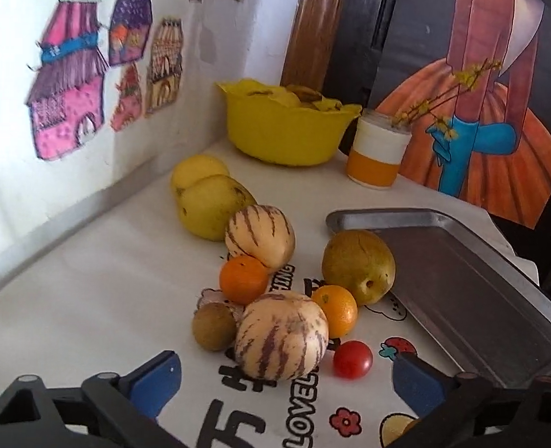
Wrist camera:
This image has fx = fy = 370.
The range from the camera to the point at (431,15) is 66.6 cm.
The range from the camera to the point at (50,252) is 21.9 cm.
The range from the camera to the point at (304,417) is 16.3 cm.
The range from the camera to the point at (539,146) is 74.3 cm.
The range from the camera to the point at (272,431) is 15.2 cm.
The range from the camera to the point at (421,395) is 10.0 cm.
